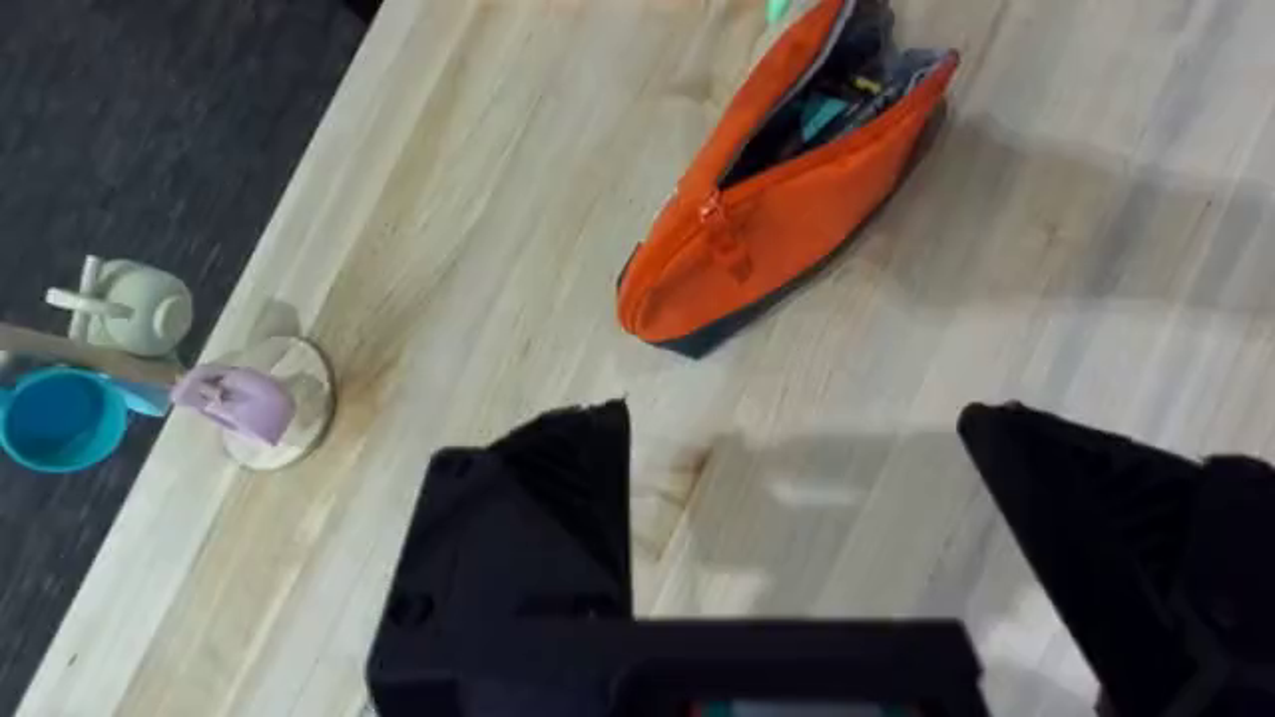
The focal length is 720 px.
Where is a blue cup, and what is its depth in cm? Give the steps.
Pixel: (64, 409)
Edge pixels: (63, 369), (63, 471)
Size in pixels = 471 - 369 = 102 px
Real size ≈ 5.6 cm
Distance = focal length * real size / size in pixels = 720 * 5.6 / 102 = 39.5 cm
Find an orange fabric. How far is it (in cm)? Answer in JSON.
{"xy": [738, 239], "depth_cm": 38.4}
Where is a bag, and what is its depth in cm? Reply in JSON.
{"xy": [799, 166], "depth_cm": 38.0}
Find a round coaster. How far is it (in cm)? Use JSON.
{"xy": [285, 357], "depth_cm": 54.2}
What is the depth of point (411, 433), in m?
0.509
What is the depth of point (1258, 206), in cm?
38.0
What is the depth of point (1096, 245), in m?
0.400
